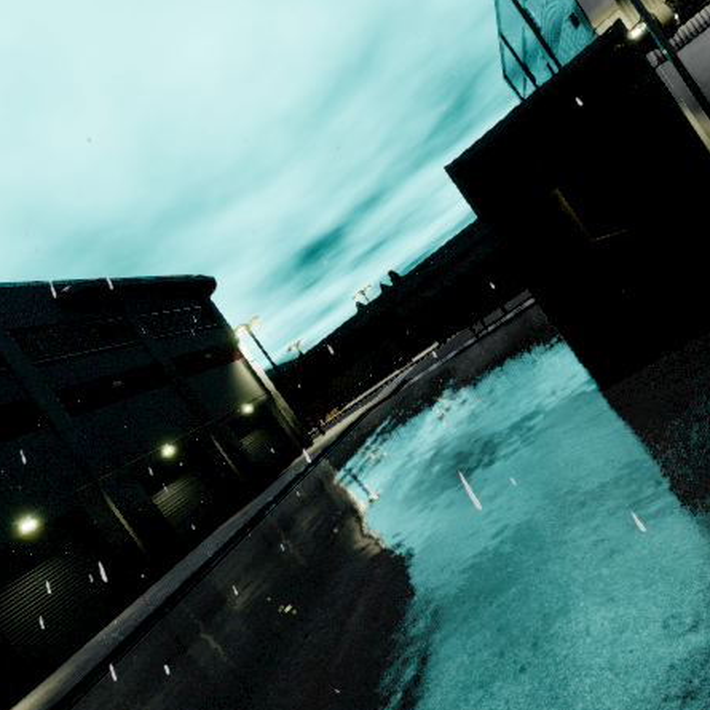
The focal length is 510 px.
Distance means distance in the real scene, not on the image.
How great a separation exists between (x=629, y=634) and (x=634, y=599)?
0.32m

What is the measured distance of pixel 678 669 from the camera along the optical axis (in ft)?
8.49

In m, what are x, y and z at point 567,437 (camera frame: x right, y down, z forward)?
(2.83, 1.15, 6.75)

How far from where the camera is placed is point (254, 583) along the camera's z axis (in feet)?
34.4

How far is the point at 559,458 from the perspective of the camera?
6.27m

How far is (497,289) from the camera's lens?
27993 mm

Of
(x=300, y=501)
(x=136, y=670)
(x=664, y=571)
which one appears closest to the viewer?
(x=664, y=571)

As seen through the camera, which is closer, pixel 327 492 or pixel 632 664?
pixel 632 664

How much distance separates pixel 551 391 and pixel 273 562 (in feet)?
22.9

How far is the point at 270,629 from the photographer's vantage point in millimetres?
7203

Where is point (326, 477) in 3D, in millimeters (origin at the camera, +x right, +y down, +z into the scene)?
(-1053, 4589, 18276)

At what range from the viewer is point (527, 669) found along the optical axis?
3.27 meters

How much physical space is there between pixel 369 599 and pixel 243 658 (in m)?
2.35

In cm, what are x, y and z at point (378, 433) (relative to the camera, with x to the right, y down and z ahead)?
(96, 327, 2031)

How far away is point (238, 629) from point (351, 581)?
273 centimetres

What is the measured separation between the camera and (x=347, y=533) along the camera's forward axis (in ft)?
30.8

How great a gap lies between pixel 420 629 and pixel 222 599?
26.1 ft

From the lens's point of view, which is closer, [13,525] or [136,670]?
[136,670]

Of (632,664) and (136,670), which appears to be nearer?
(632,664)

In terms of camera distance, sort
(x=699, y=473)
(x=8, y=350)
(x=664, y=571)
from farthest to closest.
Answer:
(x=8, y=350)
(x=699, y=473)
(x=664, y=571)

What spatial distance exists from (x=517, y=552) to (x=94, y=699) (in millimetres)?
10300

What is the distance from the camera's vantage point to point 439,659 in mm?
3968

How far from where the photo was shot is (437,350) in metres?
50.0
